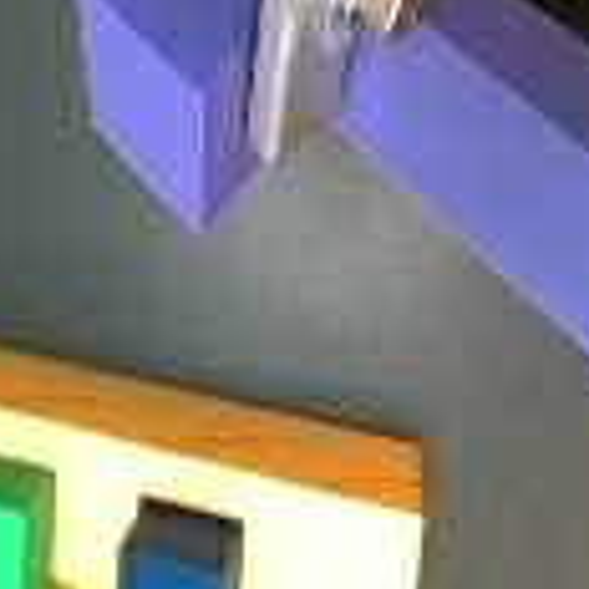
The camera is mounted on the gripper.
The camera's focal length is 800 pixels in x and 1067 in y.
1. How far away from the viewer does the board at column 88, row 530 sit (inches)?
11.8
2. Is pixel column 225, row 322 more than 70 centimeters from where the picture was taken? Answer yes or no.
No.
